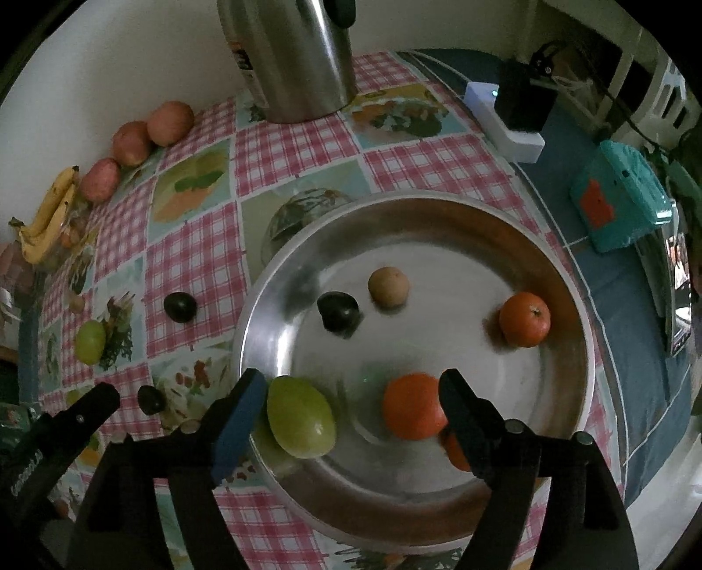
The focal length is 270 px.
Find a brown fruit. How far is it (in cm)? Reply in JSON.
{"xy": [388, 287], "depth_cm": 16.3}
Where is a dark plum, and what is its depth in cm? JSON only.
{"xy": [338, 314], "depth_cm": 16.5}
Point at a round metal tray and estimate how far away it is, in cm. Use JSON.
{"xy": [570, 307], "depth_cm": 13.5}
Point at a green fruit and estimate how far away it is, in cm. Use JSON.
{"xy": [301, 416], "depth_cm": 13.7}
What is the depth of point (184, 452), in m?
0.060
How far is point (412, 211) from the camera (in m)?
0.172
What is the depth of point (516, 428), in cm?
6.4
